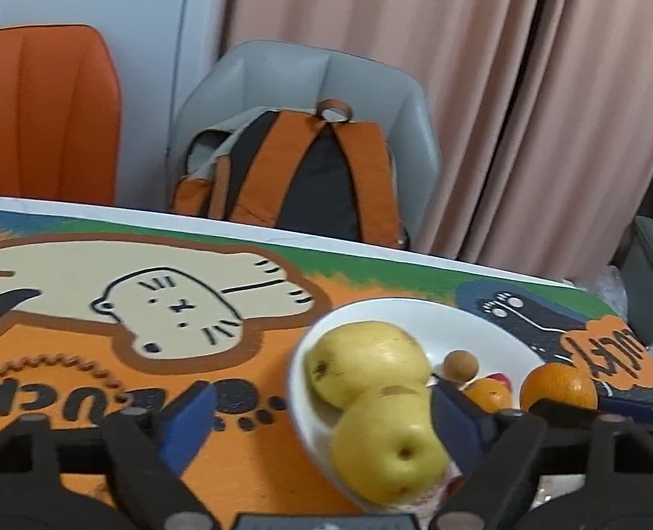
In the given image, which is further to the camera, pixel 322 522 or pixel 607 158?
pixel 607 158

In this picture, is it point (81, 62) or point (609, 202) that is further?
point (609, 202)

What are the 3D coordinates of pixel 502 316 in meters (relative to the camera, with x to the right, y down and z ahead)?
(0.180, 0.052, 0.450)

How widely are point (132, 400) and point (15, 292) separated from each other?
0.163 metres

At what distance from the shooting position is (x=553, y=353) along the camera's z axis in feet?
1.361

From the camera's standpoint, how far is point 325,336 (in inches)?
11.07

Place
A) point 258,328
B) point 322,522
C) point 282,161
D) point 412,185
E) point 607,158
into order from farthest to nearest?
point 607,158
point 412,185
point 282,161
point 258,328
point 322,522

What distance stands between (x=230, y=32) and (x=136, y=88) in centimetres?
51.3

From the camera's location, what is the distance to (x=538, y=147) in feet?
5.052

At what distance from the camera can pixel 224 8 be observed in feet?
4.107

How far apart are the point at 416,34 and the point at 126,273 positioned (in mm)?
1314

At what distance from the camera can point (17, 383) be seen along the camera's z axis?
254 millimetres

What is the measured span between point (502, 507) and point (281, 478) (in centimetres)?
21.5

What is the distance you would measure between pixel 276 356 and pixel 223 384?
0.165ft

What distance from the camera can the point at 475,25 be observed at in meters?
1.343

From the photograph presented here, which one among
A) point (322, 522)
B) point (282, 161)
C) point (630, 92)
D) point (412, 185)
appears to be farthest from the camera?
point (630, 92)

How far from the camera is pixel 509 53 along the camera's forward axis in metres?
1.357

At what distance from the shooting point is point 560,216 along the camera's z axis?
173.9 centimetres

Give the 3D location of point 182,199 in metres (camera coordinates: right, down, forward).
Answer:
(-0.230, -0.106, 0.712)

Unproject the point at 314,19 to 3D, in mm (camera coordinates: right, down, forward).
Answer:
(-37, -778, 1322)

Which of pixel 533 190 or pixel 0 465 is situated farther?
pixel 533 190

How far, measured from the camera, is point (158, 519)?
0.059 metres

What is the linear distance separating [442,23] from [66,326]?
143.7 cm
